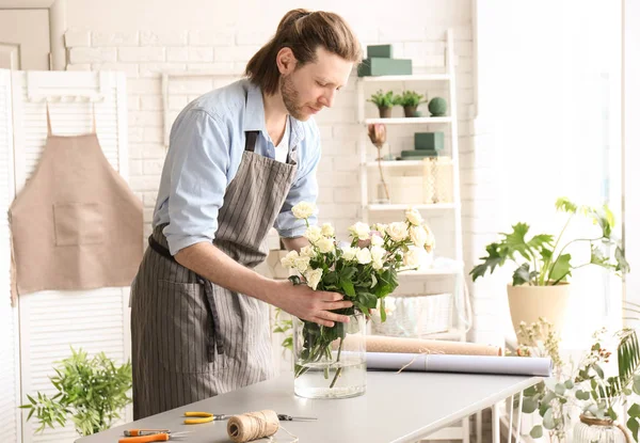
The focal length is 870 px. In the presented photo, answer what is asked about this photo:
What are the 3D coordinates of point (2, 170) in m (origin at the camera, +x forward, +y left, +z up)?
(4.29, 1.56, 0.25)

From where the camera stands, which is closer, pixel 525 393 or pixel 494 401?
pixel 494 401

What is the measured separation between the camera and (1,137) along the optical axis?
4.25 metres

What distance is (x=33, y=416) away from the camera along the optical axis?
4.34 metres

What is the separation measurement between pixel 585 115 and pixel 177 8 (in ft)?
7.66

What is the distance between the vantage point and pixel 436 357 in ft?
7.17

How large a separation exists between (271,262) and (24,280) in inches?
50.2

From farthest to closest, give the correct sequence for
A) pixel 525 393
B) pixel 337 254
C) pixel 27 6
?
pixel 27 6
pixel 525 393
pixel 337 254

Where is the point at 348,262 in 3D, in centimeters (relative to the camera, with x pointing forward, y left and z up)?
(187, -6, -9)

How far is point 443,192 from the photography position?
4656 millimetres

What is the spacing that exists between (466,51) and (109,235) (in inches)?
86.1

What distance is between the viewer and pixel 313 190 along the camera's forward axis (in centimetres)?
262

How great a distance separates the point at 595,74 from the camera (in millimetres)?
4793

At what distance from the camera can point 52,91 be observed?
4.38m

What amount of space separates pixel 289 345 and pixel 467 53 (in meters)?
1.89

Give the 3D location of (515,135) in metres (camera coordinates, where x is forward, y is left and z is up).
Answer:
(4.85, -1.09, 0.48)

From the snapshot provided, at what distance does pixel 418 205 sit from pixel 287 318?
3.03 feet

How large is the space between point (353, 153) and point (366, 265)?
3.06 meters

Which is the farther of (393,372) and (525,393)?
(525,393)

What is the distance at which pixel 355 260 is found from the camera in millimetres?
1870

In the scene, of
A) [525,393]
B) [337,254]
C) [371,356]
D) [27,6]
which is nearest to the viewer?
[337,254]

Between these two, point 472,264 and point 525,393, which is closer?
point 525,393

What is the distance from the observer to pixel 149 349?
2326mm
